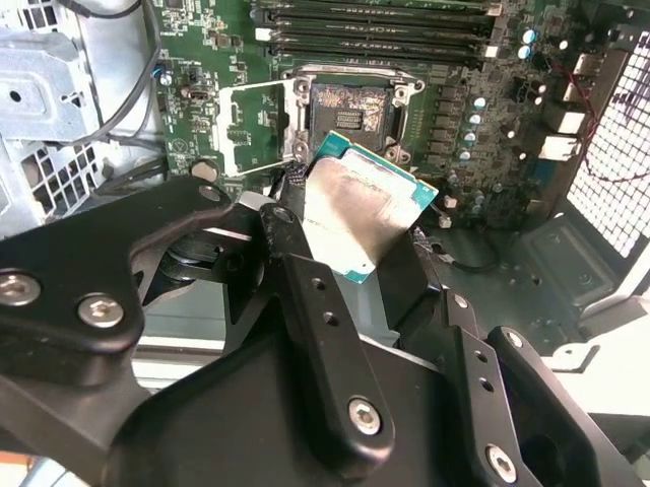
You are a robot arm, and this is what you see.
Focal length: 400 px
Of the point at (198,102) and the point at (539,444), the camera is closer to the point at (539,444).
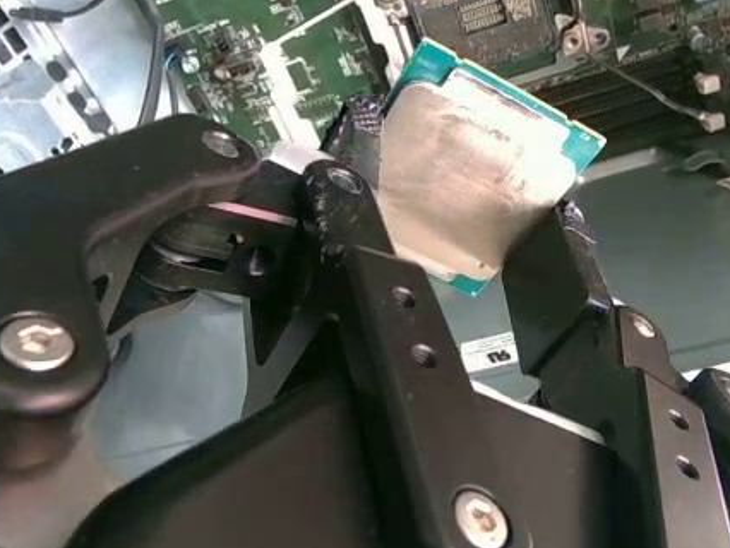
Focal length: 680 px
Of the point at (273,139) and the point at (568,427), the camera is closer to the point at (568,427).
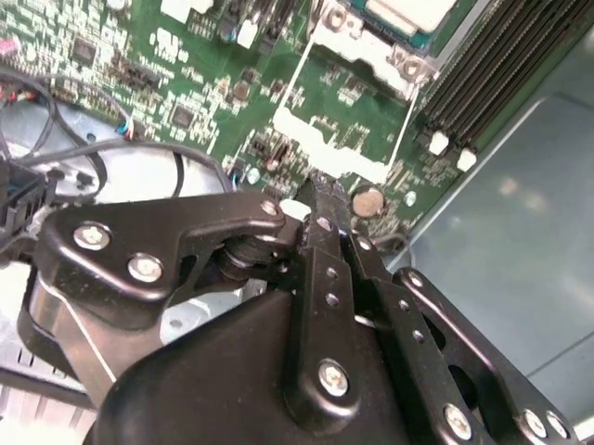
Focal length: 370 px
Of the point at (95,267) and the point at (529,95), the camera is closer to the point at (95,267).
